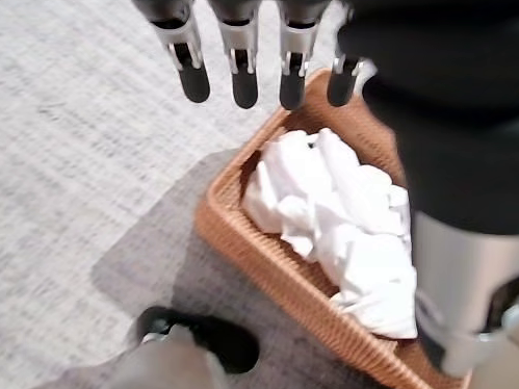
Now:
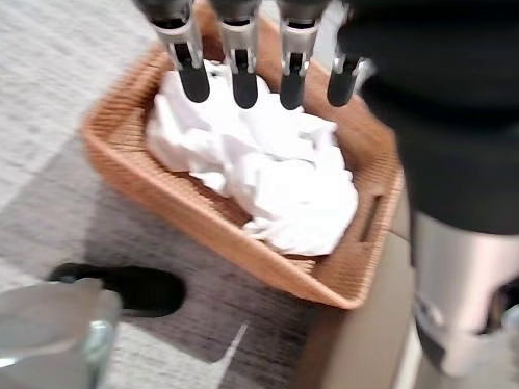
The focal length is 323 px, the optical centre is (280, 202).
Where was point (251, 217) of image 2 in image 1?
[337, 289]
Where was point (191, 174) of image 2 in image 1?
[282, 237]
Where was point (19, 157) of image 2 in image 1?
[128, 202]
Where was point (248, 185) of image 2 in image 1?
[338, 256]
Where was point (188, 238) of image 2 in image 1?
[264, 294]
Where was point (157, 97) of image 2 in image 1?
[259, 164]
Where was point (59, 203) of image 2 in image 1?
[155, 248]
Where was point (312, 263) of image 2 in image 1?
[396, 346]
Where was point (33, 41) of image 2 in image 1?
[153, 101]
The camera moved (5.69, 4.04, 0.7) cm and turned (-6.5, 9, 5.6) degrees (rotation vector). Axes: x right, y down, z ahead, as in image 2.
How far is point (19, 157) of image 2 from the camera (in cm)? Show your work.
Same point in image 1: (128, 202)
Lens distortion: small
With the camera's turn undone = (128, 202) rotated by (6.5, -9, -5.6) degrees = (59, 182)
Shift in x = 59 - 19 = 40 px
Pixels from centre = 59 - 280 = -221 px
Depth = (focal length * move right - pixels from centre * move ahead) / shift = (323 * 5.69 - (-221) * 0.7) / 40 = (1837.87 - (-154.7)) / 40 = 1992.57 / 40 = 49.8 cm
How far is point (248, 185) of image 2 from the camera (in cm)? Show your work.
Same point in image 1: (338, 256)
Lens distortion: small
With the camera's turn undone = (338, 256) rotated by (6.5, -9, -5.6) degrees = (289, 215)
Shift in x = 289 - 248 = 41 px
Pixels from centre = 289 - 280 = 9 px
Depth = (focal length * move right - pixels from centre * move ahead) / shift = (323 * 5.69 - 9 * 0.7) / 41 = (1837.87 - 6.3) / 41 = 1831.57 / 41 = 44.7 cm
